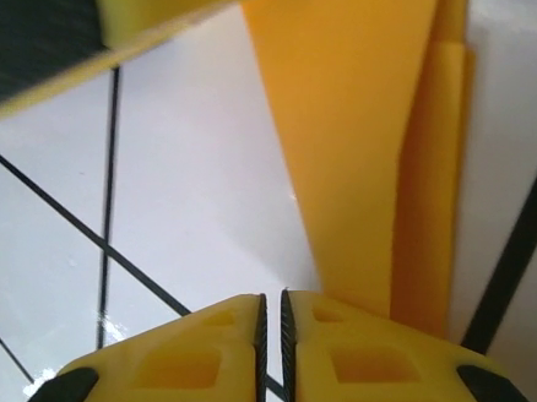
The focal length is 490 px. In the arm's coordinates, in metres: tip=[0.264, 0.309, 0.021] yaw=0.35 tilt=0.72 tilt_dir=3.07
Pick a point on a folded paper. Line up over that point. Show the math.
Folded paper: pixel (363, 121)
Spot straight below the gripper: (306, 295)
Error right in the picture ≈ 0.014 m
Error up in the picture ≈ 0.039 m
Picture right, in the arm's axes = (cos(yaw), sin(yaw)) = (cos(0.35), sin(0.35)) = (0.939, 0.343)
Picture up, in the arm's axes = (-sin(yaw), cos(yaw)) = (-0.343, 0.939)
Move = error right · picture right + error up · picture up = 0.014 · (0.939, 0.343) + 0.039 · (-0.343, 0.939) = (0.000, 0.041) m
New position = tip + move = (0.264, 0.309) + (0.000, 0.041) = (0.264, 0.350) m
Length of the move = √(0.000² + 0.041²) = 0.041 m
Already lined up (within 0.02 m)? 0.041 ≥ 0.02, so no
